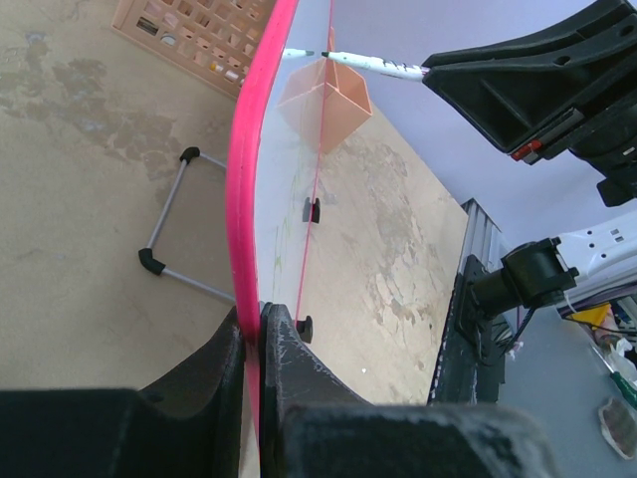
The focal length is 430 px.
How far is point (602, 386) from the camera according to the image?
35.90 inches

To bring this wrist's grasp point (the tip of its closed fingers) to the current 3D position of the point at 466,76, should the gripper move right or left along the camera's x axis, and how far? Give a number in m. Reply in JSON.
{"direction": "right", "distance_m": 0.119}

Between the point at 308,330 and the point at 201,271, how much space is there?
0.119 meters

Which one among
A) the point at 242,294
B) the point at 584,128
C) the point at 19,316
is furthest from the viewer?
the point at 584,128

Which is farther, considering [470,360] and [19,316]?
[470,360]

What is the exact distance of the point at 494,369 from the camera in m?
0.637

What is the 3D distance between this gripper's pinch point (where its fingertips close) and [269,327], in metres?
0.028

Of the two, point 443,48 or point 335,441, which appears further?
point 443,48

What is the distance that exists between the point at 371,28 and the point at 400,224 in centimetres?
41.4

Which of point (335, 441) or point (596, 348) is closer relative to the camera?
point (335, 441)

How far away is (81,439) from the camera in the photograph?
1.20 inches

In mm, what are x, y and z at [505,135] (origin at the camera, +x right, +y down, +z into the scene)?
(132, -73, 316)

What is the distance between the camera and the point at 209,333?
1.167 ft

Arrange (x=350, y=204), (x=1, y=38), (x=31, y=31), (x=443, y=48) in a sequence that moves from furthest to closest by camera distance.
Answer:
(x=443, y=48) > (x=350, y=204) > (x=31, y=31) > (x=1, y=38)

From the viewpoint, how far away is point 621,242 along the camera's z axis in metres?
0.566

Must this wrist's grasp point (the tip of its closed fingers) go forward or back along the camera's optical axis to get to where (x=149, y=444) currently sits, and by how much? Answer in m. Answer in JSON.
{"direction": "back", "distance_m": 0.109}

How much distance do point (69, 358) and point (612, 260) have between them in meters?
0.619

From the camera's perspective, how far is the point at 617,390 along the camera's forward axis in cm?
94.9

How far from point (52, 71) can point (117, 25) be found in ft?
0.365

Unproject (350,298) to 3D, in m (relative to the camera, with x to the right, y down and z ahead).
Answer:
(0.037, 0.070, 0.511)

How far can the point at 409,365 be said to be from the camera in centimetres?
52.5

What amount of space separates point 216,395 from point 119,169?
0.349 meters

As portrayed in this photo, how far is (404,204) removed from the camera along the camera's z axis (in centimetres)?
72.8

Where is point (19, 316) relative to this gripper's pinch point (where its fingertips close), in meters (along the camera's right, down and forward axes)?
(-0.177, 0.024, 0.117)

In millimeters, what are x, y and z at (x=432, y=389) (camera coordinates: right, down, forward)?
(138, 185, 532)

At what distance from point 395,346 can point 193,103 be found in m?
0.374

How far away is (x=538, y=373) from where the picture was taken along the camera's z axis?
29.03 inches
